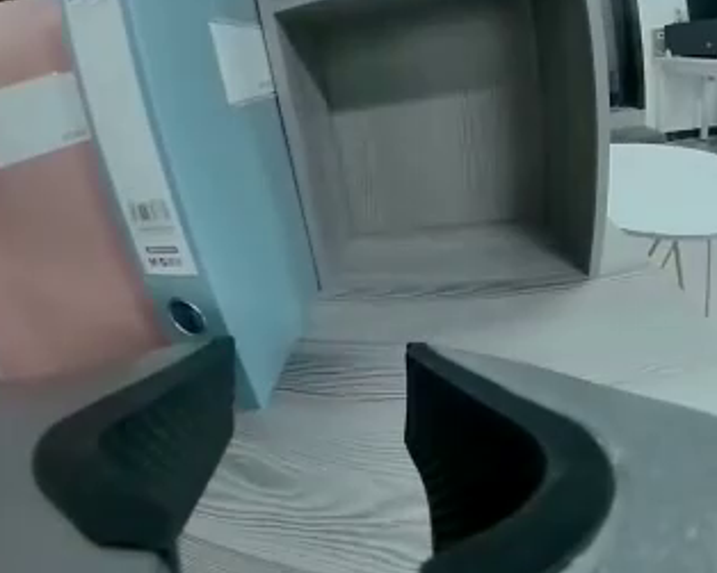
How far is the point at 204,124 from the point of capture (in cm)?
17.0

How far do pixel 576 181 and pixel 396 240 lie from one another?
0.695 feet

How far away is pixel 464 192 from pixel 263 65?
283 millimetres

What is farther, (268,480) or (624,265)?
(624,265)

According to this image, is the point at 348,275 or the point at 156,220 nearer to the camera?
the point at 156,220

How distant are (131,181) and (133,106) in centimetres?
4.3

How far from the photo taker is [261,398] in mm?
247

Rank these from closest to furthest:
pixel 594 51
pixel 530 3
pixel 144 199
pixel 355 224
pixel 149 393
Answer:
pixel 149 393, pixel 144 199, pixel 594 51, pixel 530 3, pixel 355 224

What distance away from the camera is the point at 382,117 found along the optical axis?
372 mm

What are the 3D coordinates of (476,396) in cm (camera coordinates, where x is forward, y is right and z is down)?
(8.9, 3.0, 2.8)

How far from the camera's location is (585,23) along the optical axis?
188mm

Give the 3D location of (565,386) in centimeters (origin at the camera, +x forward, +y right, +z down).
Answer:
(8.4, 5.1, 2.7)

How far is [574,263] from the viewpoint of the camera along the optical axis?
32.2 centimetres

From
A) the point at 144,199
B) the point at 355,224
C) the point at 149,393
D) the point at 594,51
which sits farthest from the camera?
the point at 355,224

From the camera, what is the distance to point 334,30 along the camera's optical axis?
0.318 m

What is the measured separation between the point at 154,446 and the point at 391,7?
397 mm

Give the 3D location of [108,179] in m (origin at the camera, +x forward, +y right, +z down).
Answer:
(0.161, -0.144, -0.054)

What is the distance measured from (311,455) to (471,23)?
419mm

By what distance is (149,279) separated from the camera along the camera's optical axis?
19.7 centimetres

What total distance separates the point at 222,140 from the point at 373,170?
0.251 m

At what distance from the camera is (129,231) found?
17.9cm

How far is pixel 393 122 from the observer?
37.3 cm

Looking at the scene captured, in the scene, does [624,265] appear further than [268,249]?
Yes
